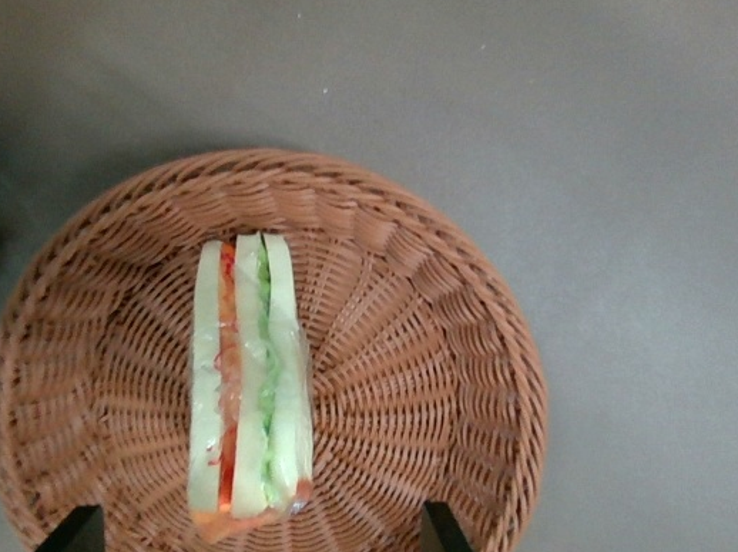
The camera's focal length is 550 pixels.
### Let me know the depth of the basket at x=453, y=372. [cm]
32.3 cm

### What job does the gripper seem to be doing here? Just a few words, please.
Picking or placing a sandwich in a basket

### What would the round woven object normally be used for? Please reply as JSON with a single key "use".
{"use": "holding or carrying items"}

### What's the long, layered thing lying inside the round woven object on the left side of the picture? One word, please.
Sandwich

